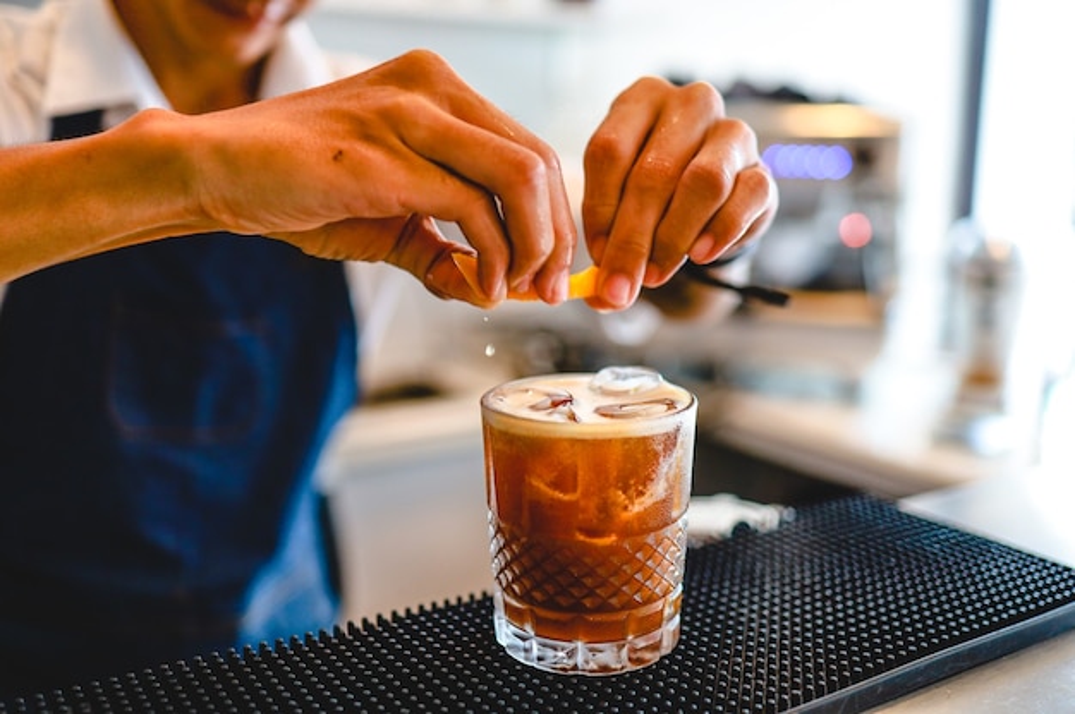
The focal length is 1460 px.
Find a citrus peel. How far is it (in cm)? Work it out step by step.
Pixel: (574, 280)
Edges: (459, 270), (596, 289)
Apparent size = √((596 − 459)² + (289 − 270)²) = 138 px
Physical size ≈ 5.4 cm
Distance from the camera = focal length × physical size / apparent size = 1460 × 5.4 / 138 = 57.1 cm
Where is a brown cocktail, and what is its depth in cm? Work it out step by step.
Pixel: (588, 515)
Edges: (584, 673), (591, 375)
Apparent size = √((591 − 584)² + (673 − 375)²) = 298 px
Physical size ≈ 10.8 cm
Distance from the camera = focal length × physical size / apparent size = 1460 × 10.8 / 298 = 52.9 cm
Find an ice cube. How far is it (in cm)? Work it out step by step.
Pixel: (637, 409)
Edges: (596, 412), (675, 405)
Apparent size = √((675 − 596)² + (412 − 405)²) = 79 px
Physical size ≈ 2.9 cm
Distance from the camera = focal length × physical size / apparent size = 1460 × 2.9 / 79 = 53.6 cm
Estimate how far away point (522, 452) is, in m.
0.525
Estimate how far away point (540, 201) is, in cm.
50.9
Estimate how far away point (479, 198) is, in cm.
51.1
